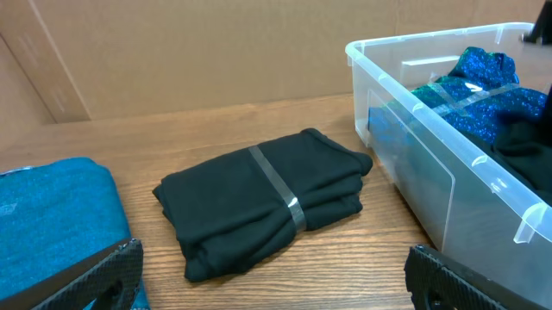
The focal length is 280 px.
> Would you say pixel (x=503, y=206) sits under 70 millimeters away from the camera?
Nope
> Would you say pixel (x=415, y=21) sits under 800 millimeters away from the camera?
Yep
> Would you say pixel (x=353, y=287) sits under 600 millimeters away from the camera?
Yep
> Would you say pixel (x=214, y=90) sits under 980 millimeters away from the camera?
Yep
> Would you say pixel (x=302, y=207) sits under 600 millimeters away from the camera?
Yep
